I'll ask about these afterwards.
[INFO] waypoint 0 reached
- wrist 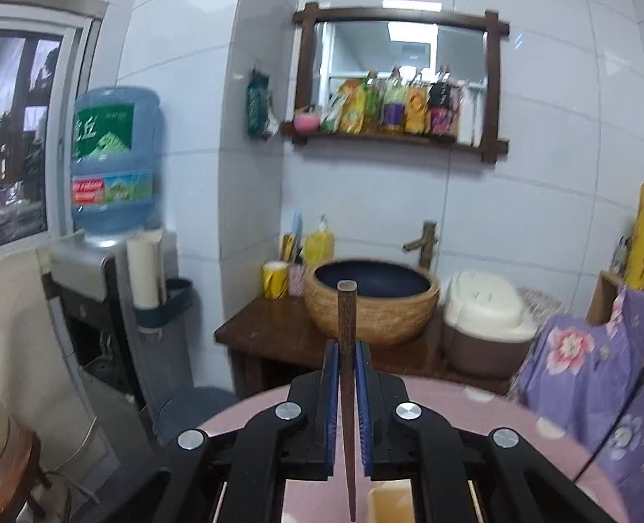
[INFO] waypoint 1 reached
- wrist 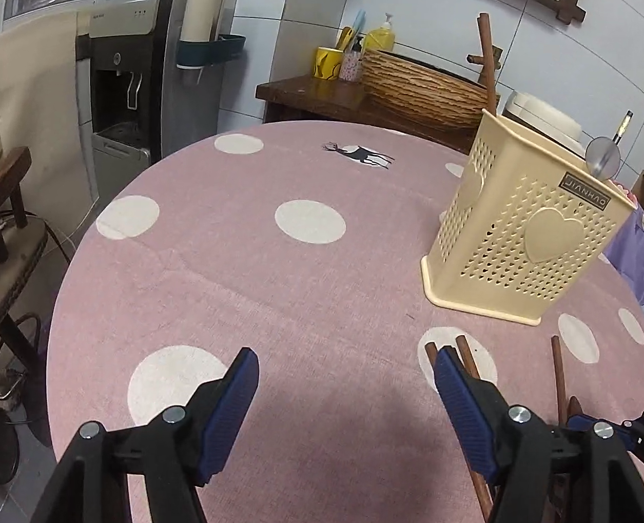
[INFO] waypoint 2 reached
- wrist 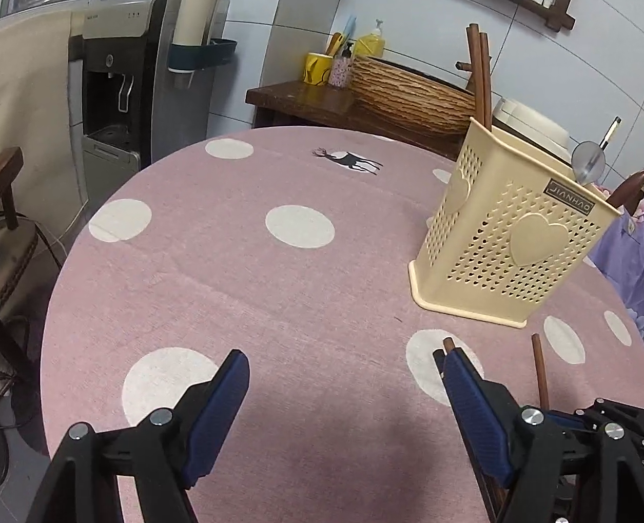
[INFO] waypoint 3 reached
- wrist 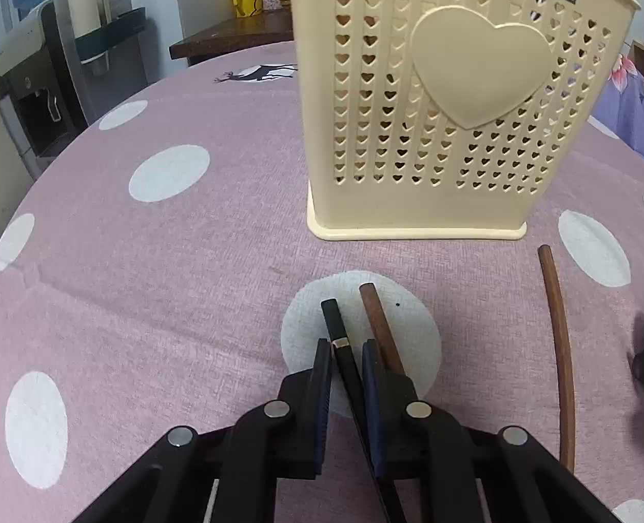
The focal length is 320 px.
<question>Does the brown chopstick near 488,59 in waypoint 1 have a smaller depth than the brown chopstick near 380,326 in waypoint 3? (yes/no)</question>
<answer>No</answer>
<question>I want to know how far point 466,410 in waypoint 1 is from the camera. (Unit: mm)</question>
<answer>80</answer>
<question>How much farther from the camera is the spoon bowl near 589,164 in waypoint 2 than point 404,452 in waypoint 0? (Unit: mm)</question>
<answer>137</answer>
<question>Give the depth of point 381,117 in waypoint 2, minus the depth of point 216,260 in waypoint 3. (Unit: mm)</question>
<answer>549</answer>
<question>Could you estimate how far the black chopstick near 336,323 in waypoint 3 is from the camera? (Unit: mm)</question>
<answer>134</answer>
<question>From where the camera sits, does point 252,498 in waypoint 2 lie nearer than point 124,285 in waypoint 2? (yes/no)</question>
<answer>Yes</answer>
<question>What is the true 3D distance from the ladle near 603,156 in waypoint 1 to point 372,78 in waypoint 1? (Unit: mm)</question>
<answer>614</answer>
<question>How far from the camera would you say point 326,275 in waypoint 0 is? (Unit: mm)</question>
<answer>947</answer>
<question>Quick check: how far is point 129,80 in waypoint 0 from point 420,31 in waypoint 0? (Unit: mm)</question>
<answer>1007</answer>
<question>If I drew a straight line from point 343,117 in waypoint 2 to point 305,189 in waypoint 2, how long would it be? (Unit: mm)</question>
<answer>395</answer>
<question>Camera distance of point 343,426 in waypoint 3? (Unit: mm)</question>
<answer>110</answer>
